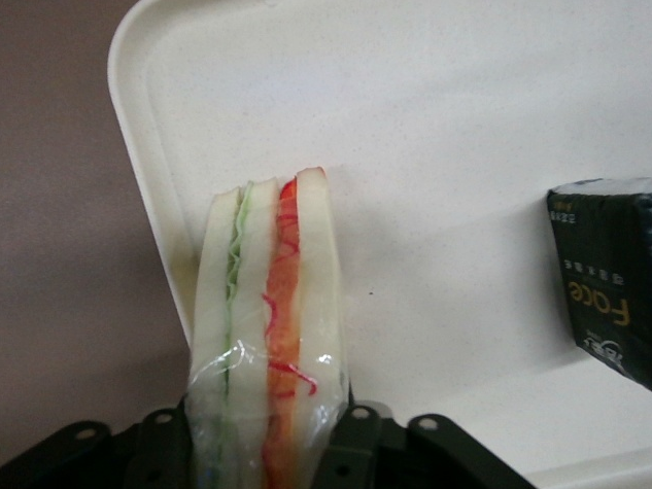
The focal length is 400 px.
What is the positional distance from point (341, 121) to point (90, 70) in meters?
0.108

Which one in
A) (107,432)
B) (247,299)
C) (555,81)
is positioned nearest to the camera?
(107,432)

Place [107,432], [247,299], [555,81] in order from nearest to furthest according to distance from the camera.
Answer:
[107,432], [247,299], [555,81]

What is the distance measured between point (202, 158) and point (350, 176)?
6.4 cm

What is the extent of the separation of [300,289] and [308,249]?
1.4 centimetres

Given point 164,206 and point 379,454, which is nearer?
point 379,454

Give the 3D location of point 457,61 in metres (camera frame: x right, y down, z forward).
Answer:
(0.055, -0.077, 0.167)

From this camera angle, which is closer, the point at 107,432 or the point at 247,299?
the point at 107,432

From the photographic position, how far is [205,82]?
167 mm

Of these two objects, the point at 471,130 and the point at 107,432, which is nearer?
the point at 107,432

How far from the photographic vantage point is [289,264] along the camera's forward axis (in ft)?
0.417

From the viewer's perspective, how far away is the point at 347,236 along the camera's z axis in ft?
0.580

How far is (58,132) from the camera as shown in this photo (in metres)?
0.172

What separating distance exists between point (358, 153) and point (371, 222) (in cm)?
3.0

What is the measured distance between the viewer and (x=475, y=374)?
0.612 ft

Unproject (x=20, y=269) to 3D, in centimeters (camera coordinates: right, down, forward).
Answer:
(-13.8, 1.1, 18.0)

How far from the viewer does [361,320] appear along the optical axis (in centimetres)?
18.2

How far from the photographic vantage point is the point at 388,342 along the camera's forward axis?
184mm

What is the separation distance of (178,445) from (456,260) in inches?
5.25

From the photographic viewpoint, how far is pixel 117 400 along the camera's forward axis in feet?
0.622

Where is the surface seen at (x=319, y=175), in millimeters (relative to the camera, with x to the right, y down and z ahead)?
(-2, -27, 159)

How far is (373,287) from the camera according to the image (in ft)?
0.591

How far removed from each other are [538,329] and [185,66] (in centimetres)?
19.5
